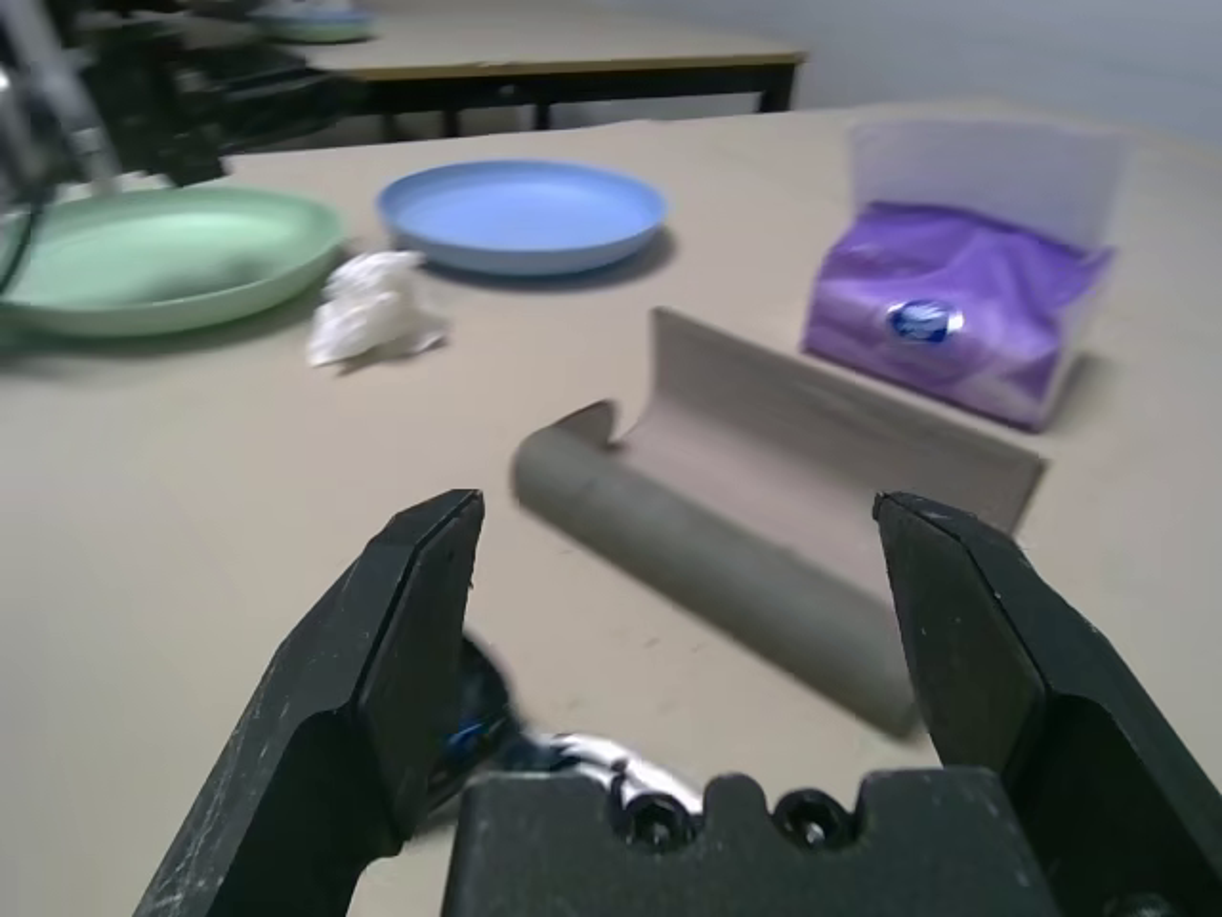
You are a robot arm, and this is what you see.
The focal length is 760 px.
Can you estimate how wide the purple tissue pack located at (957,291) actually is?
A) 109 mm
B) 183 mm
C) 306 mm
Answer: A)
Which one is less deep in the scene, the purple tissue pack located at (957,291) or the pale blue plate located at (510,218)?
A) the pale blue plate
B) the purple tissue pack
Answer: B)
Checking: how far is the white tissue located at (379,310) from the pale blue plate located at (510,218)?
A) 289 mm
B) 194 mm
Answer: B)
